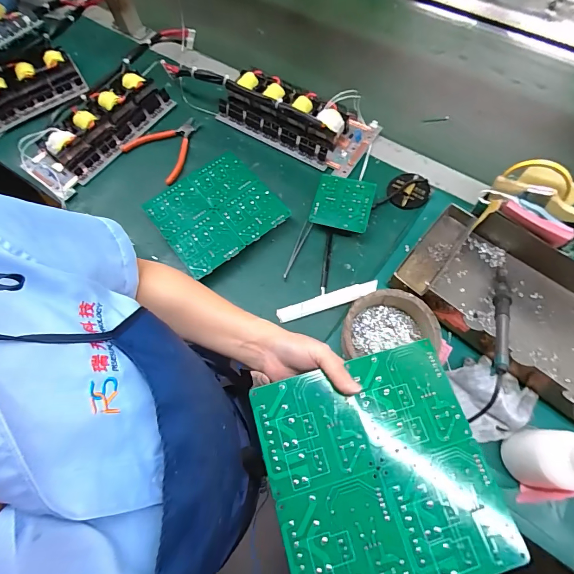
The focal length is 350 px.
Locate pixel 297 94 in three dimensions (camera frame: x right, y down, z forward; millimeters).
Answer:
(20, -353, 648)

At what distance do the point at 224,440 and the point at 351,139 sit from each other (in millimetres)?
556

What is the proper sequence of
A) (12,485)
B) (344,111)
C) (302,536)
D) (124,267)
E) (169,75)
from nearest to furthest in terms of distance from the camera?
1. (12,485)
2. (302,536)
3. (124,267)
4. (344,111)
5. (169,75)

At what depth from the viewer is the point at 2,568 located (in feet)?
0.484

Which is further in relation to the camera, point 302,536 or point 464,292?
point 464,292

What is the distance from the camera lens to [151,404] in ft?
0.825

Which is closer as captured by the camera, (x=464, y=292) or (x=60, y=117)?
(x=464, y=292)

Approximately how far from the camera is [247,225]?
57.0 cm

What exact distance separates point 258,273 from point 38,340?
376mm

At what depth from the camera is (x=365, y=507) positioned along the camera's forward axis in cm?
29.0

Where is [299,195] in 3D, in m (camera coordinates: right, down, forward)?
(0.022, -0.159, 0.616)

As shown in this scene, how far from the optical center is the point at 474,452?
307mm

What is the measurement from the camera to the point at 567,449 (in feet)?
1.188

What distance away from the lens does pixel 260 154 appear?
0.653 meters

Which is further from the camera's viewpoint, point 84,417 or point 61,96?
point 61,96

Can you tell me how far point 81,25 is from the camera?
0.786 m

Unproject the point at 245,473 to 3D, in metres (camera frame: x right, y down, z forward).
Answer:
(-0.049, 0.219, 0.414)

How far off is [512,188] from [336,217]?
0.815 feet

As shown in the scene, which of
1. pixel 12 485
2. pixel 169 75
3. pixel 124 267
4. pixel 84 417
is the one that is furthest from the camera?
pixel 169 75

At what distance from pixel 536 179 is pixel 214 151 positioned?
0.528 metres

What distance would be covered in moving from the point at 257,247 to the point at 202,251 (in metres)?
0.088

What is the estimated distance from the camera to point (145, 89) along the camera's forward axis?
677mm

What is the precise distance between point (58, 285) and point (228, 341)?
0.171 meters
